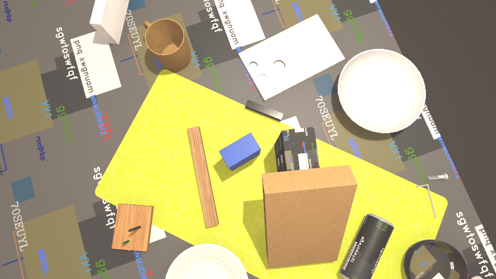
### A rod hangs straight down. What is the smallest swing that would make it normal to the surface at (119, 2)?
90°.

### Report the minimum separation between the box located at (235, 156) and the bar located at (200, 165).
3.7 centimeters.

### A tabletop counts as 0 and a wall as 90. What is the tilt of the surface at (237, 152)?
0°.

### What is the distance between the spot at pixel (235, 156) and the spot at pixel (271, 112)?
14.8 centimeters.

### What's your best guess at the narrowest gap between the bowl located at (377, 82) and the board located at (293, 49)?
3.0 centimeters.

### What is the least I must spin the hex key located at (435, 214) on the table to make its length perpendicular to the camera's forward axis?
81°.

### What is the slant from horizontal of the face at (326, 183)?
39°.

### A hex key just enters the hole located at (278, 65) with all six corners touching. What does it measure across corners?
2.8 centimeters.

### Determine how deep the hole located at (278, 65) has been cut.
0.9 centimeters.

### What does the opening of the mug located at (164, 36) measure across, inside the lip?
7.4 centimeters.

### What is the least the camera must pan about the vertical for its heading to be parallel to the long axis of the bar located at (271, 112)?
65°.

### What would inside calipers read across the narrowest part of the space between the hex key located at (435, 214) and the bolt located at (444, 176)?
0.9 centimeters.

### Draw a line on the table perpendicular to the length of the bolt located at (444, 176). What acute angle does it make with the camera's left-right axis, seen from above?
88°.

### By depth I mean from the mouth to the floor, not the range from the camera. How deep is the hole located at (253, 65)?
0.9 centimeters.

